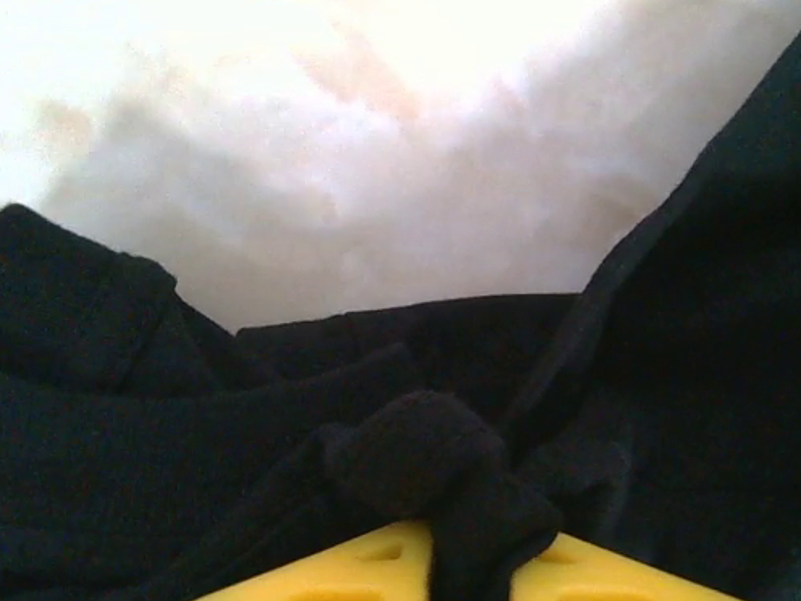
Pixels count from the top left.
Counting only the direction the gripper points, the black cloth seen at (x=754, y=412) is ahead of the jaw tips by 51 millimeters.
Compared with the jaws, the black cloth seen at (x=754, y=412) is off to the right.
